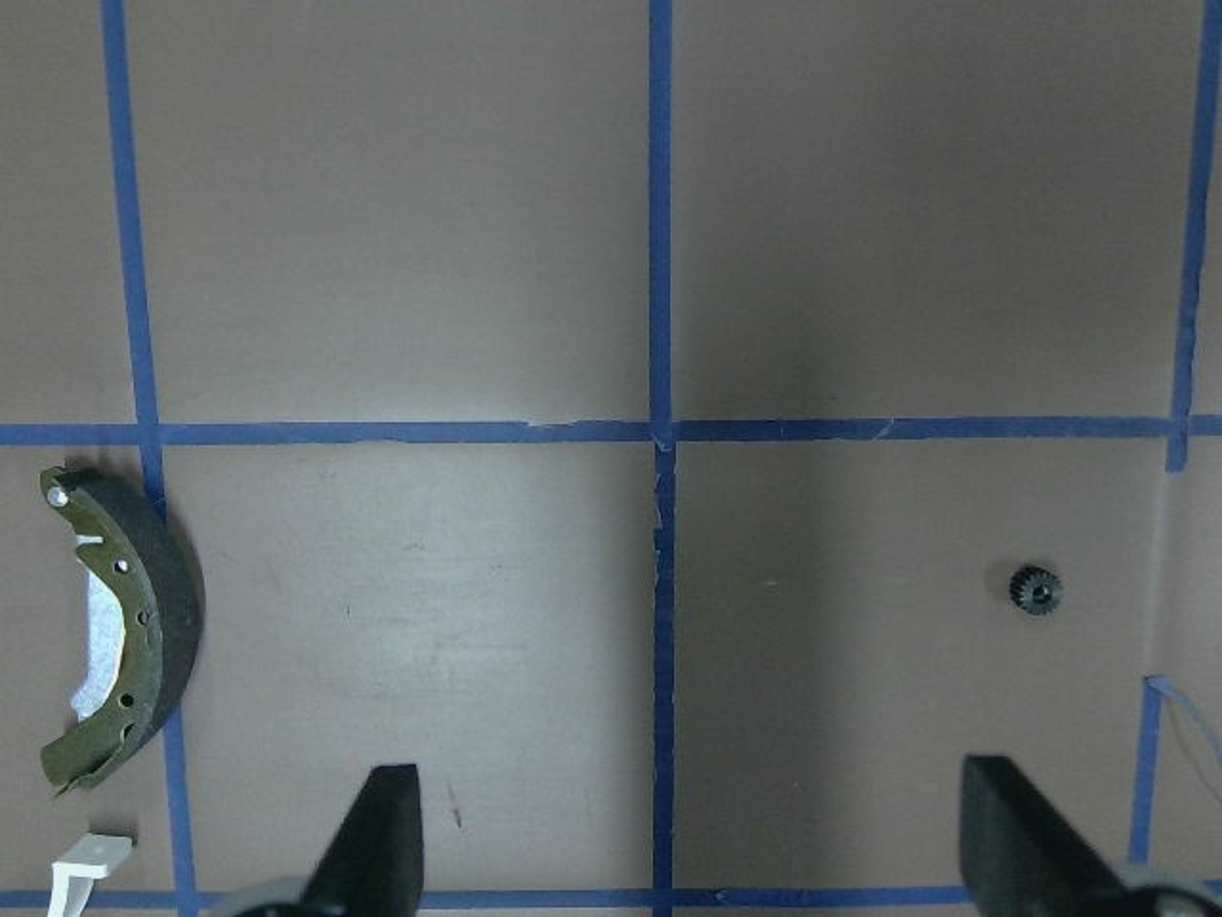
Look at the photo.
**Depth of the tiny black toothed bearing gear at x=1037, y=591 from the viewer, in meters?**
The distance from the camera to the tiny black toothed bearing gear at x=1037, y=591 is 0.425 meters.

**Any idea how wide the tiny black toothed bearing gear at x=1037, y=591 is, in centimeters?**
The tiny black toothed bearing gear at x=1037, y=591 measures 2.5 centimeters across.

